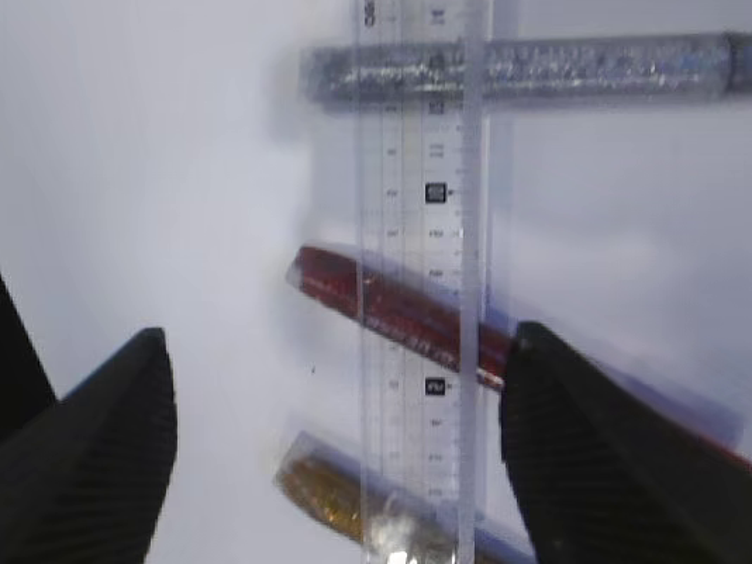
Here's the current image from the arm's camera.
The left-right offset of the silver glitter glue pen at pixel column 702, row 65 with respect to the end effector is 8.3 cm to the right.
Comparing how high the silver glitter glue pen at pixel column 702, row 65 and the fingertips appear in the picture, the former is higher.
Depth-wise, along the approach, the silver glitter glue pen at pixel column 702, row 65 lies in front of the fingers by 5.1 cm.
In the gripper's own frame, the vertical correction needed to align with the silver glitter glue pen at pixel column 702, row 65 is 3.6 cm up.
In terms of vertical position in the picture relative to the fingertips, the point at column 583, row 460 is further down.
